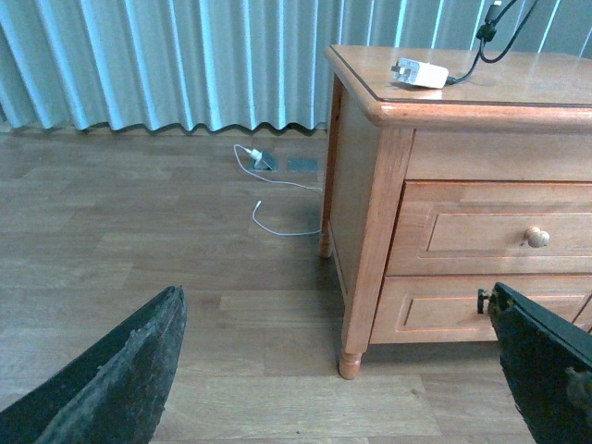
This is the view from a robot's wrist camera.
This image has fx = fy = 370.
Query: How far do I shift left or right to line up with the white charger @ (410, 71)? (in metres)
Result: It comes to 0.116 m right.
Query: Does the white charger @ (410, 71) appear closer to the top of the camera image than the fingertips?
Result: Yes.
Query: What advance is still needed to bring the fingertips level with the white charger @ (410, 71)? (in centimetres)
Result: Around 35.1 cm forward.
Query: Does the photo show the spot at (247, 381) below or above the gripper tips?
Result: The spot at (247, 381) appears below the gripper tips in the photo.
